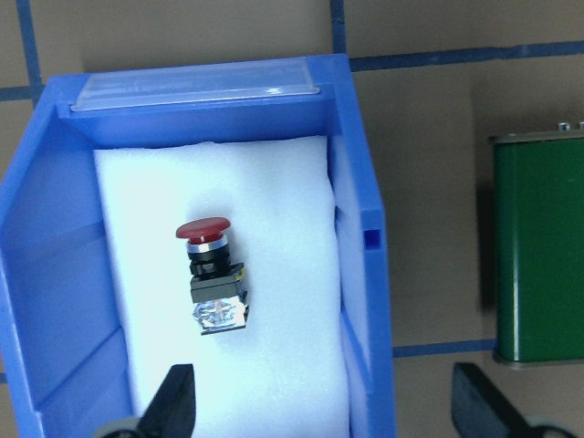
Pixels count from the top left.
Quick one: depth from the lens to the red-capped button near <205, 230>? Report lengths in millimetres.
The camera is 280 millimetres from the red-capped button near <205, 230>.
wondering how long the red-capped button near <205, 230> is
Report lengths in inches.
around 1.4 inches
